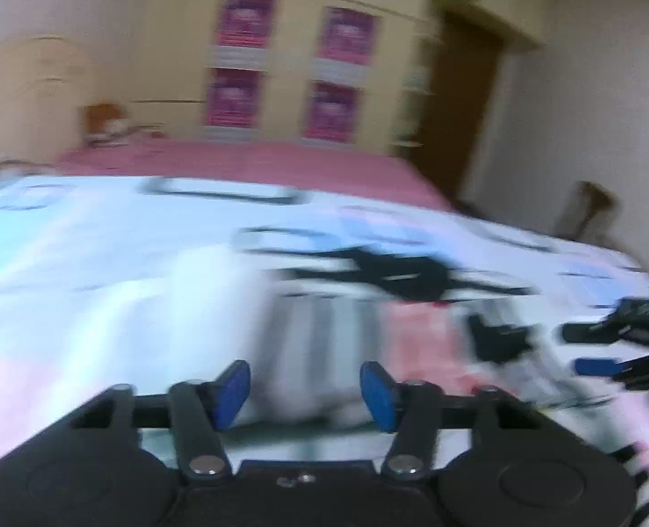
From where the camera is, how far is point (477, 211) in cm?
329.3

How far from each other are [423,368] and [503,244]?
438 millimetres

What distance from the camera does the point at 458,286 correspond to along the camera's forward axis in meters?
0.404

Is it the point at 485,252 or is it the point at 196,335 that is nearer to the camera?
the point at 196,335

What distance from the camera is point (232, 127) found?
2310 millimetres

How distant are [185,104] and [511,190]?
2880 mm

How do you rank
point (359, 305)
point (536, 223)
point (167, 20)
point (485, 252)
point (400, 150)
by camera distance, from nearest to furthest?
1. point (359, 305)
2. point (485, 252)
3. point (167, 20)
4. point (536, 223)
5. point (400, 150)

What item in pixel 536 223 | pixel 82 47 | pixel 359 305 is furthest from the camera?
pixel 536 223

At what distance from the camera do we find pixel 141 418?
0.077 meters

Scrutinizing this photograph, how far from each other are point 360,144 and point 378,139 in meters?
0.165

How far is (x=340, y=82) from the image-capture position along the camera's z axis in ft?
7.518

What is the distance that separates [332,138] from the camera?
2.521m

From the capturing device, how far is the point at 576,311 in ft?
1.435

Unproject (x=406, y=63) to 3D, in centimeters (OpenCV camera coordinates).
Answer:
(65.8, -159.3, 228.2)

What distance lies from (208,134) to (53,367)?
2451 millimetres

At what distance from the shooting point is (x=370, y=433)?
7.98 inches

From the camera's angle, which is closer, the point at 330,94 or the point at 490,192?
the point at 330,94

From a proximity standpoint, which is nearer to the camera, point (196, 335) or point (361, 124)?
point (196, 335)

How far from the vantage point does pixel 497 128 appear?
2.950 m

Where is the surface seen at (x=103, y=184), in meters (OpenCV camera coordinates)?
(-0.363, -0.138, 0.461)

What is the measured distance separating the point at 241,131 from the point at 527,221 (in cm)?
248.7

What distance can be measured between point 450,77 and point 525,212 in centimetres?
144.2

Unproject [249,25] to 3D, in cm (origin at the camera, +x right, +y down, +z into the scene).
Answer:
(-50.3, -170.5, 191.9)
